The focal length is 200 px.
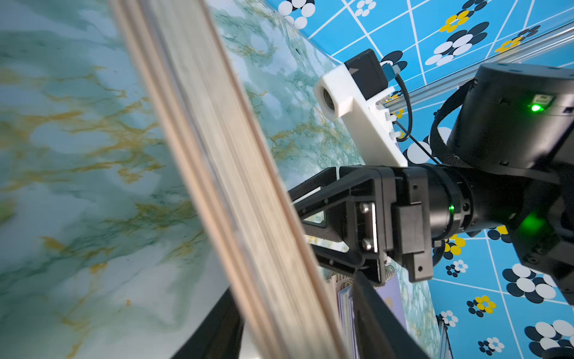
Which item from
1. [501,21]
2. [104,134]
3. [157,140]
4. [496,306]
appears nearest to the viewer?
[104,134]

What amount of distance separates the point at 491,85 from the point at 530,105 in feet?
0.08

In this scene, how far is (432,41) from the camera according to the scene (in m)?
0.49

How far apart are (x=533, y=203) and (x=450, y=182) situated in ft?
0.22

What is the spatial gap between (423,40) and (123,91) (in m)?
0.60

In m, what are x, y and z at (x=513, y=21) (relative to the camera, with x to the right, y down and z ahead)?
(0.525, -0.332, 0.482)

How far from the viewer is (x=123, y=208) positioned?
0.398 feet

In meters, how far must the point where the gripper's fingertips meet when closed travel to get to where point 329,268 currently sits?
0.04

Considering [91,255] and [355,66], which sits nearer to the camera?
[91,255]

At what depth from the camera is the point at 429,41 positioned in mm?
490

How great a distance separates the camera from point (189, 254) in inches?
5.66

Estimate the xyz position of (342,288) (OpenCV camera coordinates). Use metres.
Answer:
(0.058, 0.142, 0.254)

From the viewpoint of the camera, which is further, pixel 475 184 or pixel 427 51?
pixel 427 51

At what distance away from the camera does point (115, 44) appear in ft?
0.45

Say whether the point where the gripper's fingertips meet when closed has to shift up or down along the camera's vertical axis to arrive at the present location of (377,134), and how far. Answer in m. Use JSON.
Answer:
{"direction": "up", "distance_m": 0.074}

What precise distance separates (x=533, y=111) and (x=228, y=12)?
279mm

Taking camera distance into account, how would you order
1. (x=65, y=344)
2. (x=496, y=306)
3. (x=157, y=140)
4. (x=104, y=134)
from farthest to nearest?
1. (x=496, y=306)
2. (x=157, y=140)
3. (x=104, y=134)
4. (x=65, y=344)

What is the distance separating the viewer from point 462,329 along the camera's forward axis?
659 mm

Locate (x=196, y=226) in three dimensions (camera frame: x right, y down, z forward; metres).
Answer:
(-0.076, 0.041, 0.151)

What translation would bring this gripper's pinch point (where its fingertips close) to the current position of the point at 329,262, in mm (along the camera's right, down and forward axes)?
(21, 7, 36)

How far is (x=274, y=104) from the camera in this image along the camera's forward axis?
254 millimetres

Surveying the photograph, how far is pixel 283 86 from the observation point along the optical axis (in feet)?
0.92

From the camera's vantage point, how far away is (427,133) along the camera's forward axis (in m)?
0.74

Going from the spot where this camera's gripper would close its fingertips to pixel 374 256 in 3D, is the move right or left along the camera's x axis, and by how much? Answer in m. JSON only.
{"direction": "right", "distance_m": 0.048}

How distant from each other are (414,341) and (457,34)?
0.66 meters

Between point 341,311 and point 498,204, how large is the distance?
0.18 m

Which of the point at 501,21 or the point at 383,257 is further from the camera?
the point at 501,21
